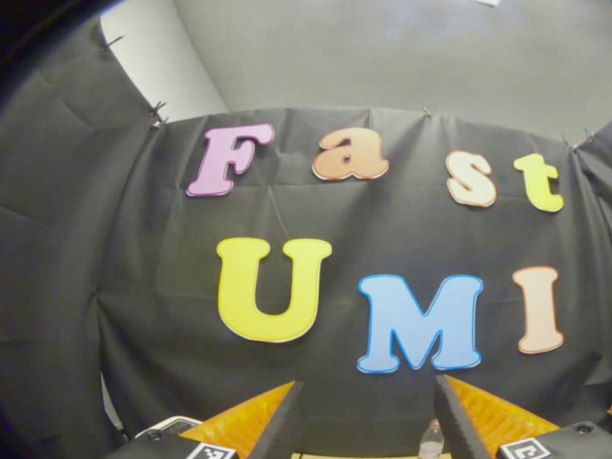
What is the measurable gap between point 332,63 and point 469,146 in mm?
1587

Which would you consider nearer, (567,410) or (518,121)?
(567,410)

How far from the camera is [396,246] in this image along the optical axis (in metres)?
0.727

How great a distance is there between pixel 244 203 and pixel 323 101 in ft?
5.974

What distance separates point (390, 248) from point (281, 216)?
32.9cm

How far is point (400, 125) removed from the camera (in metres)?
0.868

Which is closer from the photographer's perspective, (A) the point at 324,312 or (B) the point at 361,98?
(A) the point at 324,312

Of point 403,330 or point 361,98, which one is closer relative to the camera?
point 403,330

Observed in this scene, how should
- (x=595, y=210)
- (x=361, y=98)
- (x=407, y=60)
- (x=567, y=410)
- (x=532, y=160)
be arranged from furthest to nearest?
(x=361, y=98)
(x=407, y=60)
(x=532, y=160)
(x=595, y=210)
(x=567, y=410)

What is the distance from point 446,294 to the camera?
25.51 inches

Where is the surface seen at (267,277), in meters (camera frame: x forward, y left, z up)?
(0.757, 0.112, -0.149)

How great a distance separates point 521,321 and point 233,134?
1.196 meters

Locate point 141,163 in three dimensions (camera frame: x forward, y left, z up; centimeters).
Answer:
(95.7, 68.6, 32.0)

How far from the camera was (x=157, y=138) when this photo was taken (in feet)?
3.313

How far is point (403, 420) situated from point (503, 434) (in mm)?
742

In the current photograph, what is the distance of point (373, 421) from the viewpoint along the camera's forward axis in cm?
57.4

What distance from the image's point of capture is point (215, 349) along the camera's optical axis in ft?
2.317

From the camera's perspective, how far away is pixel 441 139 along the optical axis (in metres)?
0.821

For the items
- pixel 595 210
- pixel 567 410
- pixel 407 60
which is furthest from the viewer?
pixel 407 60

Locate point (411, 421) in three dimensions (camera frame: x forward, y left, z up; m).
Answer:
(0.551, -0.265, -0.605)

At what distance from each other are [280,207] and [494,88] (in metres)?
2.061

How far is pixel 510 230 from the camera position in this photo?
0.666 metres

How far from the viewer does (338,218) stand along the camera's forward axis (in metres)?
0.779
